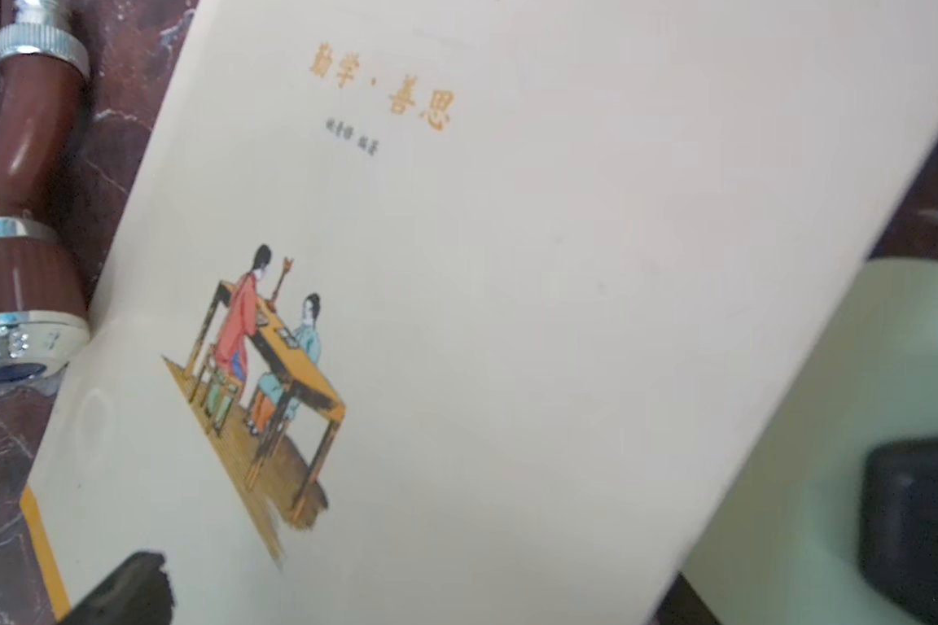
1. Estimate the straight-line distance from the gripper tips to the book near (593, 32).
9.2 centimeters
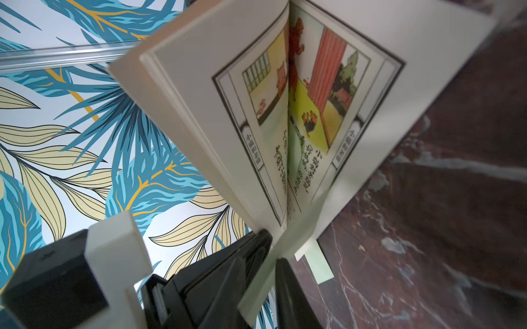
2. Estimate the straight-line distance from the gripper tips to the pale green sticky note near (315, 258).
11.8 centimeters
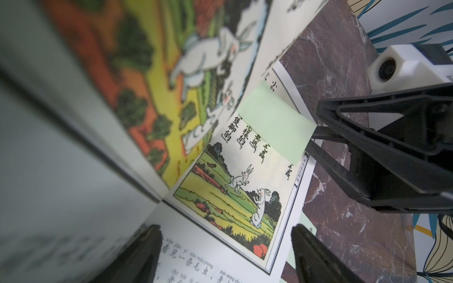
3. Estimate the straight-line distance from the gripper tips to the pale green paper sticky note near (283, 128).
11.0 centimeters
